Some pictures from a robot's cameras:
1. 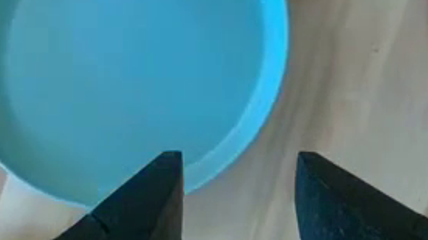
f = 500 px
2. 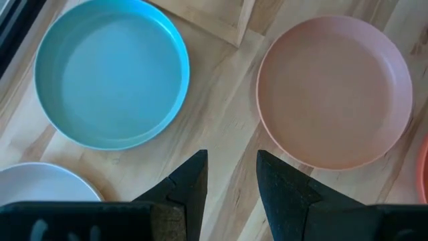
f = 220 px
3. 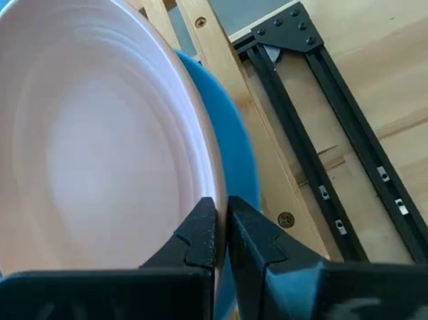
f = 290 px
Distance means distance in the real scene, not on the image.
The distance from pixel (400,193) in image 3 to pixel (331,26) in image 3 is 198 mm.
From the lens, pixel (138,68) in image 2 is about 276 mm away.
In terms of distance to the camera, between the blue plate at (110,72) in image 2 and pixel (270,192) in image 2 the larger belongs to the blue plate at (110,72) in image 2.
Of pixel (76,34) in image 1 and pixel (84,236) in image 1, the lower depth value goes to pixel (84,236) in image 1.
